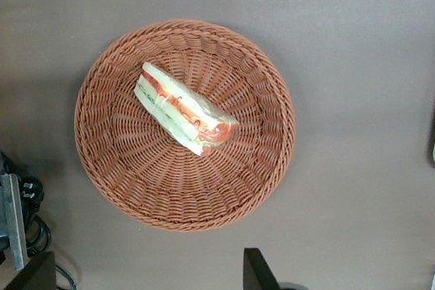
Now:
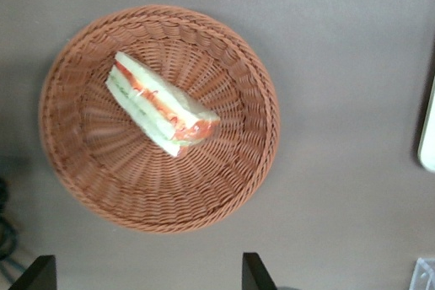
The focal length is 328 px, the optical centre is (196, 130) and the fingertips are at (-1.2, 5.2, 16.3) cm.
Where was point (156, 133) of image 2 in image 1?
[181, 134]
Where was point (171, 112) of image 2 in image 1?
[194, 116]
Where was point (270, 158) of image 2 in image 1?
[286, 160]
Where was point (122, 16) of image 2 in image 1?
[149, 30]
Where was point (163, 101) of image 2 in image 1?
[186, 106]
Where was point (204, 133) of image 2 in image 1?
[224, 136]
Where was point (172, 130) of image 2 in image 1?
[195, 131]
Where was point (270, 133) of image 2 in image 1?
[286, 136]
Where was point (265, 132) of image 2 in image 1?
[282, 135]
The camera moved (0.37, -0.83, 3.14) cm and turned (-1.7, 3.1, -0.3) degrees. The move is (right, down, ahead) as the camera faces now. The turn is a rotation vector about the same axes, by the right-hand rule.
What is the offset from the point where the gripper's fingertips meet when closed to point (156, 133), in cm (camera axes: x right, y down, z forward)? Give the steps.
Same point in image 1: (181, 134)
Lens distortion: small
With the camera's turn undone = (181, 134) rotated by (1.7, -3.1, 0.3) degrees = (163, 124)
Parallax in y = 124 − 133 = -9 px, too small to triangulate
Estimated depth ≈ 34.1 cm
Right of the camera = (x − centre x) × depth ÷ focal length = (156 − 196) × 34.1 ÷ 328 = -4.2 cm
Down from the camera = (y − centre y) × depth ÷ focal length = (133 − 130) × 34.1 ÷ 328 = 0.3 cm
From the fingertips = (right, down, depth) − fingertips = (-4.2, 0.3, 34.1) − (-1.2, 5.2, 16.3) = (-3.0, -4.9, 17.8) cm
Between the fingers? no
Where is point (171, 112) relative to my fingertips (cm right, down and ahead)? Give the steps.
Same point in image 1: (194, 116)
Lens distortion: small
With the camera's turn undone = (194, 116) rotated by (1.7, -3.1, 0.3) degrees = (176, 106)
Parallax in y = 106 − 112 = -6 px, too small to triangulate
Estimated depth ≈ 33.4 cm
Right of the camera = (x − centre x) × depth ÷ focal length = (171 − 196) × 33.4 ÷ 328 = -2.5 cm
Down from the camera = (y − centre y) × depth ÷ focal length = (112 − 130) × 33.4 ÷ 328 = -1.8 cm
From the fingertips = (right, down, depth) − fingertips = (-2.5, -1.8, 33.4) − (-1.2, 5.2, 16.3) = (-1.3, -7.0, 17.1) cm
Between the fingers? no
